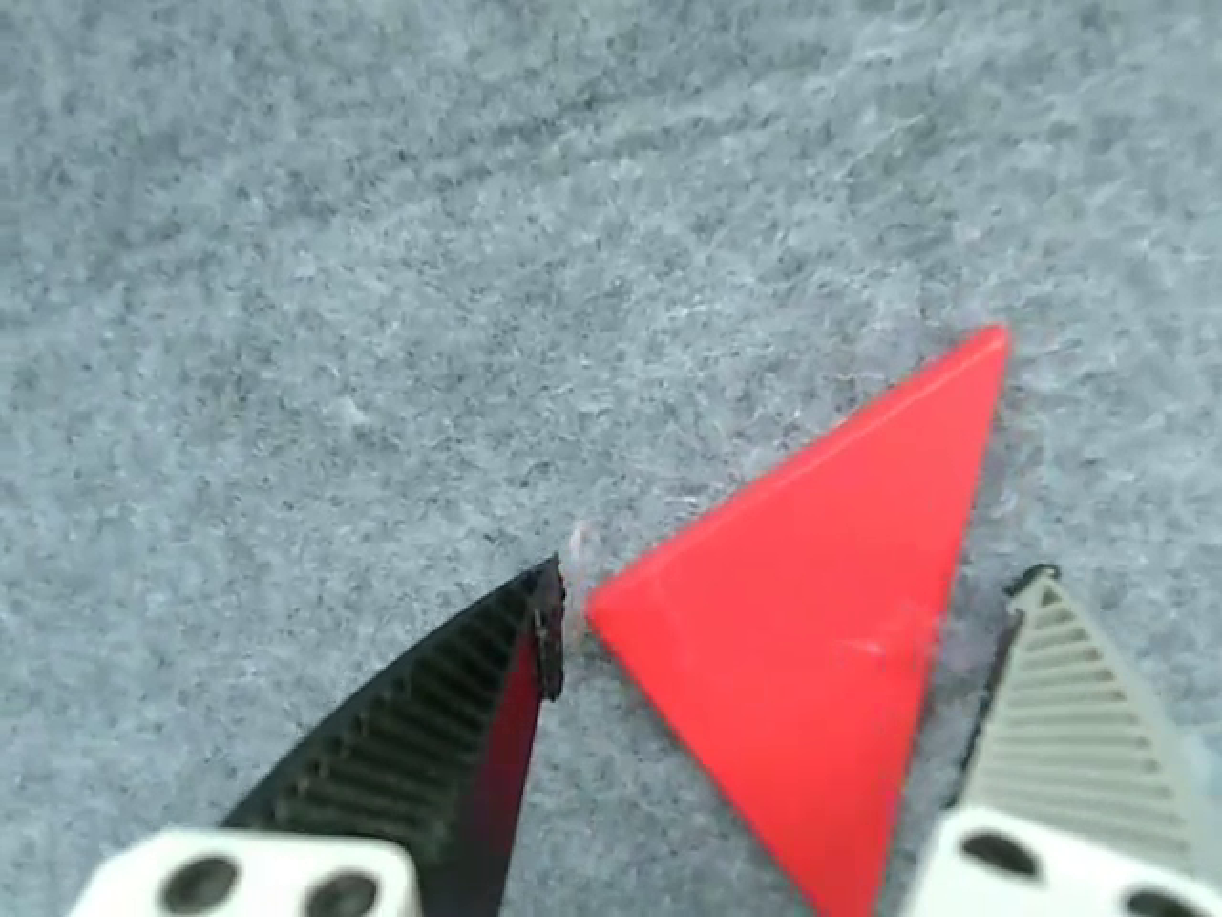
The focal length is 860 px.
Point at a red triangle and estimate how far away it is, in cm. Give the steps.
Location: (774, 629)
Endpoints: (643, 556), (936, 627)
Span in the image = √((936 − 643)² + (627 − 556)²) = 301 px
Physical span ≈ 4.1 cm
Depth = focal length × physical span / span in the image = 860 × 4.1 / 301 = 11.7 cm
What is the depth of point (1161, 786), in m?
0.079
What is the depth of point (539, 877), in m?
0.149
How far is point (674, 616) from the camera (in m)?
0.123
